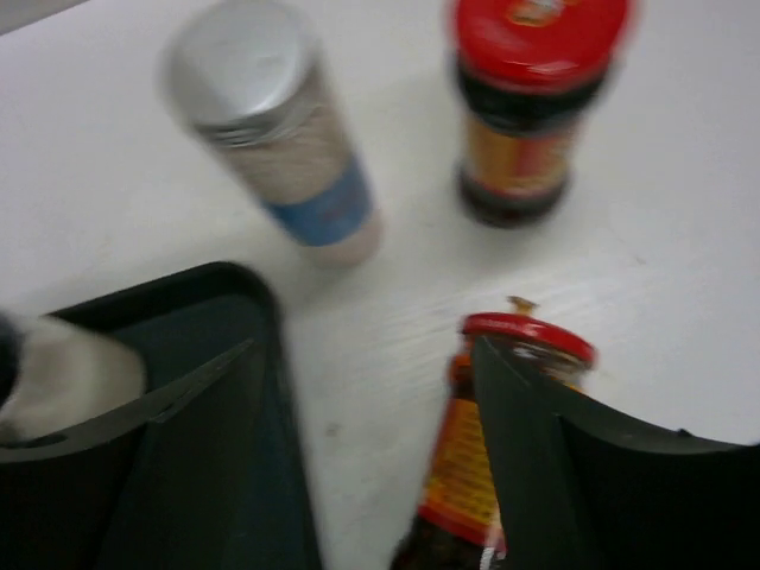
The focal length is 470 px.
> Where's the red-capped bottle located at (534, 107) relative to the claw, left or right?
Right.
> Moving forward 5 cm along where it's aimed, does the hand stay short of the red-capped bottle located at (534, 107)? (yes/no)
Yes.
